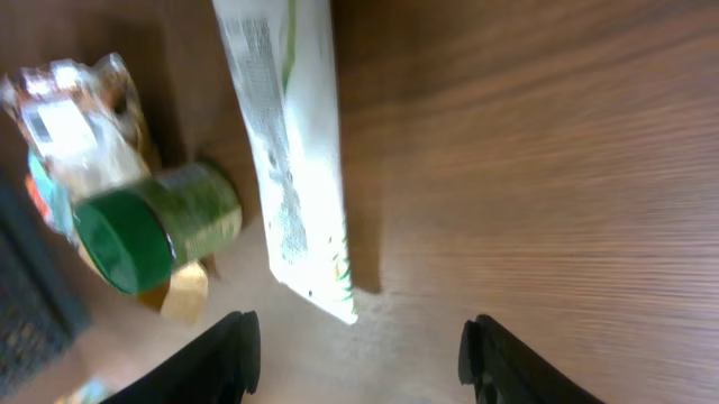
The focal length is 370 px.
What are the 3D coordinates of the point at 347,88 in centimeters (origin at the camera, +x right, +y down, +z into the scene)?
(-0.4, -5.6, 18.0)

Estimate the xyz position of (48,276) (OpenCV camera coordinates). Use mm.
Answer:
(-522, 129, 612)

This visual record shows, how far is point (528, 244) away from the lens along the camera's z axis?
0.524 ft

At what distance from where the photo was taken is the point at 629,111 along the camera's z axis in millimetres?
123

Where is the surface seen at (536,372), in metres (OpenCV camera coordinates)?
(0.032, 0.030, 0.064)

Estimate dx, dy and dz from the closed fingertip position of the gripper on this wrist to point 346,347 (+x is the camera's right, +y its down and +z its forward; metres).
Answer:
(-0.007, 0.071, 0.167)

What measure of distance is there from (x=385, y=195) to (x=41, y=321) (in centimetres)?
70.2

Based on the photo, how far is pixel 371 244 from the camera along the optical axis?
0.21 meters

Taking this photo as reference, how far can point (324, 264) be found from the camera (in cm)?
20.0

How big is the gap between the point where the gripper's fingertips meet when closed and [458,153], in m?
0.10

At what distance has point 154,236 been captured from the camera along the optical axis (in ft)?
0.69

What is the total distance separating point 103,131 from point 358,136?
23.6 cm

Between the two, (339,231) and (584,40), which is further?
(339,231)

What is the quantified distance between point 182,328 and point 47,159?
0.23 meters

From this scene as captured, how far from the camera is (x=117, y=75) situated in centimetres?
25.0

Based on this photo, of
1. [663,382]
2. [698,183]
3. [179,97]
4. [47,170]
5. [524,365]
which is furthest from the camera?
[47,170]

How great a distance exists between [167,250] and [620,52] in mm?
235

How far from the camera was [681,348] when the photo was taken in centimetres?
14.2

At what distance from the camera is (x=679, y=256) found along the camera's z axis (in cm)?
13.1

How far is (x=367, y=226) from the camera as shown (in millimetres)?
207

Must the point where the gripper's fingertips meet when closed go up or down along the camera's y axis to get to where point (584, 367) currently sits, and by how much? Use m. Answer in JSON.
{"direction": "down", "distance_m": 0.042}

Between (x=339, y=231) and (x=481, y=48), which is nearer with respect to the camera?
(x=481, y=48)

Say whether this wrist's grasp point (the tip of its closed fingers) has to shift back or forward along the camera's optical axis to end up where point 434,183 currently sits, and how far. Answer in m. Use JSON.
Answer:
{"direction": "forward", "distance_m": 0.079}

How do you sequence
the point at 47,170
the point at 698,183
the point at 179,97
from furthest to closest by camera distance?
the point at 47,170 > the point at 179,97 > the point at 698,183

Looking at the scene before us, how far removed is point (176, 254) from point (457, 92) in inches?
7.24

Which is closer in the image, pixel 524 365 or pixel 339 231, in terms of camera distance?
pixel 524 365

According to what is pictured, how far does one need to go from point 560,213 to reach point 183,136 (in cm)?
25.4
